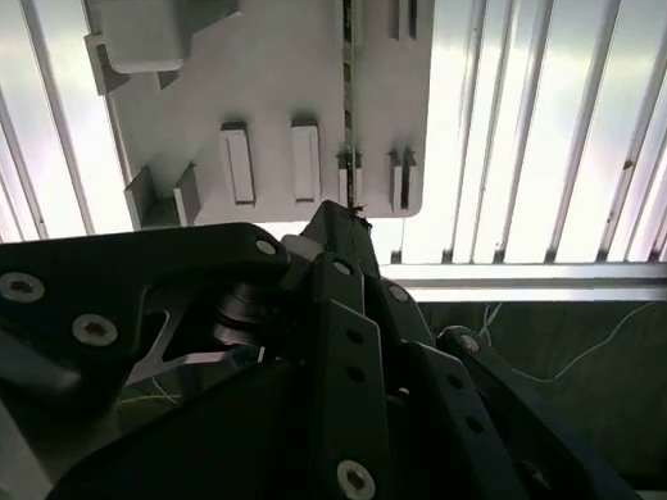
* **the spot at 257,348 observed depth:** 111 millimeters
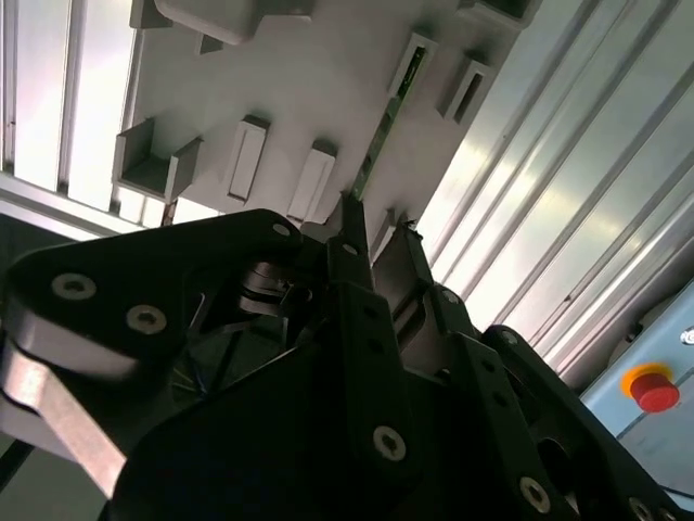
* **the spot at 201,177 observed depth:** 301 millimeters
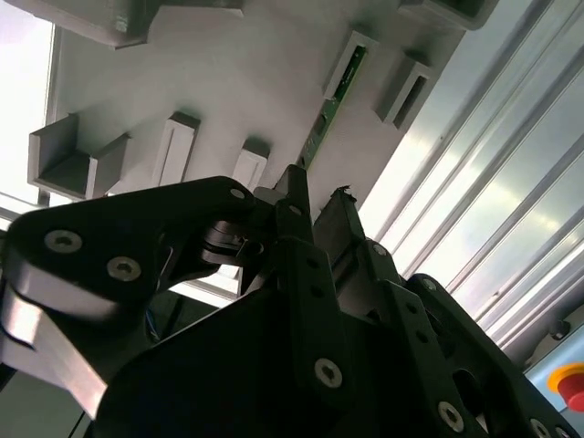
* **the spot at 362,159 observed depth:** 233 millimeters
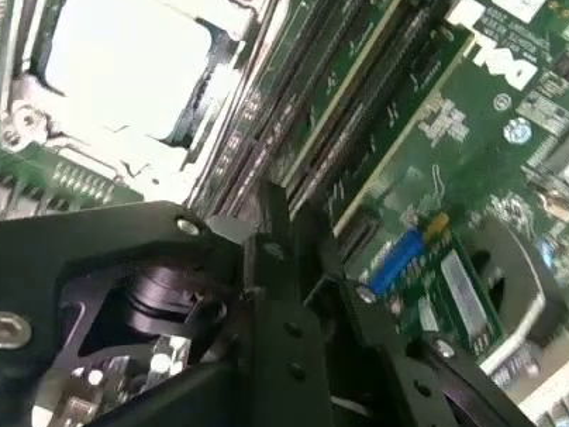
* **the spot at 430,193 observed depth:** 199 millimeters
